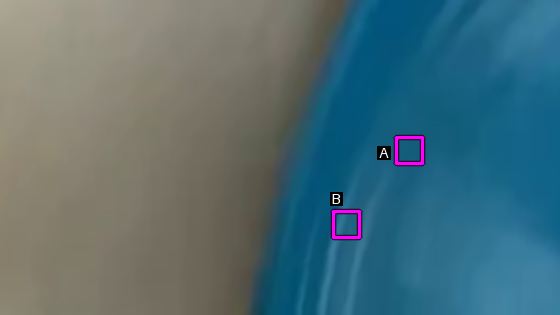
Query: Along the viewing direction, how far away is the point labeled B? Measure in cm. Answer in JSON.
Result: {"result_cm": 12.1}
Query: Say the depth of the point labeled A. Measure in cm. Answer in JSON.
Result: {"result_cm": 12.5}
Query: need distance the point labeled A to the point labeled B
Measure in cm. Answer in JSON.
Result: {"result_cm": 1.7}
